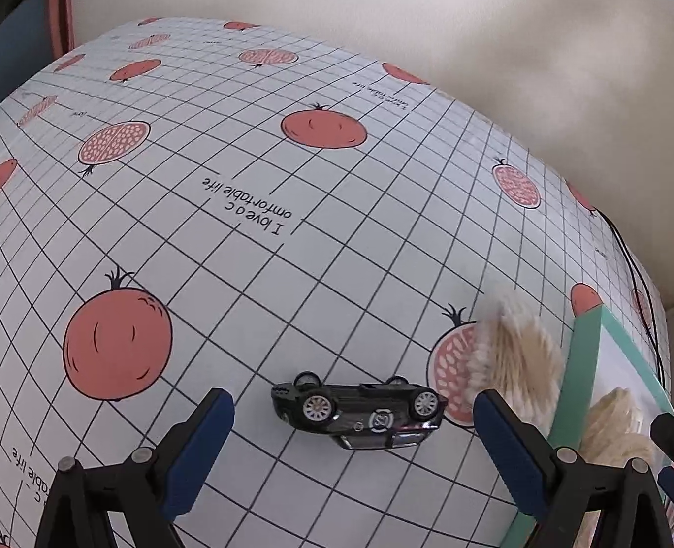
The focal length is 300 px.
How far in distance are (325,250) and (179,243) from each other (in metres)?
0.085

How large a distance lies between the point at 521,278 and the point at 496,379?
10.4cm

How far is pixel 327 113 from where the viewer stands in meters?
0.247

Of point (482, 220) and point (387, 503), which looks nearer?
point (387, 503)

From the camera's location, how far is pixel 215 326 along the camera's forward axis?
0.140m

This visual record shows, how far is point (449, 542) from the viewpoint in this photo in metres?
0.104

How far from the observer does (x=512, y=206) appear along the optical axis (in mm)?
245

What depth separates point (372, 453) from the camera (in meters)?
0.125

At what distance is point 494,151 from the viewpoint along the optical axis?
0.952ft

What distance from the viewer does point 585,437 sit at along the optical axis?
112 mm

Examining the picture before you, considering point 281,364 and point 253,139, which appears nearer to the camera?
point 281,364

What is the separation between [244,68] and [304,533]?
0.402m

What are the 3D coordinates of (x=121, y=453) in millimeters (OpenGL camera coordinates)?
(-105, -81, -97)

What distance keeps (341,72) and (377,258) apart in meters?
0.264

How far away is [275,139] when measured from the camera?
21.5cm

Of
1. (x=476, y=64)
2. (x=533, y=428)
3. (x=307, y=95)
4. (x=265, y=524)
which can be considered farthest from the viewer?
(x=476, y=64)

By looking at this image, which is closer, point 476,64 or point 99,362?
point 99,362

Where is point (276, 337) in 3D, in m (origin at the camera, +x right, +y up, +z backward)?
(-0.030, -0.030, -0.144)

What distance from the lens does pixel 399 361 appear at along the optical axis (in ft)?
0.494

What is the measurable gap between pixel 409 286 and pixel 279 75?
26.7 centimetres

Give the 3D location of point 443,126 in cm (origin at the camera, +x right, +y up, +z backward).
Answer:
(11.2, 16.2, -28.6)

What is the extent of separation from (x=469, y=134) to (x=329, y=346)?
288 millimetres

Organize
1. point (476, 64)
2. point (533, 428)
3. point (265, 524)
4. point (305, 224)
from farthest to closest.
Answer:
point (476, 64)
point (305, 224)
point (265, 524)
point (533, 428)
